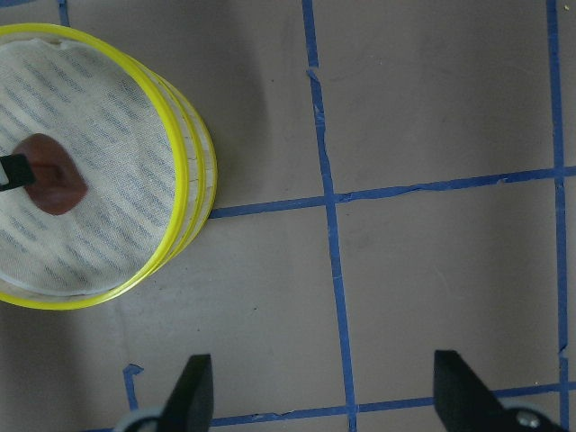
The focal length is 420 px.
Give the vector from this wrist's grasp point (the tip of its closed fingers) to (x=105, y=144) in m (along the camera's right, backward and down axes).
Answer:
(-0.165, -0.187, -0.117)

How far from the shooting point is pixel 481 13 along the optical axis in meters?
0.406

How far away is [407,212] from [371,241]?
4.8cm

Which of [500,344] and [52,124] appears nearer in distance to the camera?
[52,124]

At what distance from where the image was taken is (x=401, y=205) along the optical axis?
43.4cm

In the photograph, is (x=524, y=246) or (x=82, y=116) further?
(x=524, y=246)

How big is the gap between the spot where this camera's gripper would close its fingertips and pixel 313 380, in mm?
329

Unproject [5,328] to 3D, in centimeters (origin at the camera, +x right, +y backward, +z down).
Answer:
(-31.7, -46.4, 12.6)

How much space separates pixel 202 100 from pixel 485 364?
414 millimetres

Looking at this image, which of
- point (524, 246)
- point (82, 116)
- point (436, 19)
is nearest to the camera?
point (82, 116)

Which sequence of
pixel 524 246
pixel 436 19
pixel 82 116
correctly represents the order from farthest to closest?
1. pixel 524 246
2. pixel 436 19
3. pixel 82 116

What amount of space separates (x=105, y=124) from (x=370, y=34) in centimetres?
26.1

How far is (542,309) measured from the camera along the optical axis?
44.6cm

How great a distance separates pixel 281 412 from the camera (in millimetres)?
470

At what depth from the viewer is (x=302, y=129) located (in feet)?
1.398

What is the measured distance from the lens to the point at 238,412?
472mm

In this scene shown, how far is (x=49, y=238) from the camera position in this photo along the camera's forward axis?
1.175 ft

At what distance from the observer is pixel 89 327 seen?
1.514 ft

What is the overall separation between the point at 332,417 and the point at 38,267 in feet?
1.112

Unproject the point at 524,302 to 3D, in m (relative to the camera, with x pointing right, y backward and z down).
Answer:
(0.250, -0.445, 0.093)

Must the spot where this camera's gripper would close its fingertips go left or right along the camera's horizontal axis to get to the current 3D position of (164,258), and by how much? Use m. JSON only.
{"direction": "left", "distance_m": 0.114}

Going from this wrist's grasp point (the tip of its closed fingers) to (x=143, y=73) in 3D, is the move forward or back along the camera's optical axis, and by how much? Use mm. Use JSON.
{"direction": "forward", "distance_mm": 149}

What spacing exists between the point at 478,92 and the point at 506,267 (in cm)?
18.4

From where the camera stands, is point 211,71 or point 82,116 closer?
point 82,116

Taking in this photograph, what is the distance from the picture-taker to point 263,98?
422 mm

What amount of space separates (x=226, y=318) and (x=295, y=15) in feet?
1.050

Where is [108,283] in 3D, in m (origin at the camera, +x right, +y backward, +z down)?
(-0.153, -0.354, 0.057)
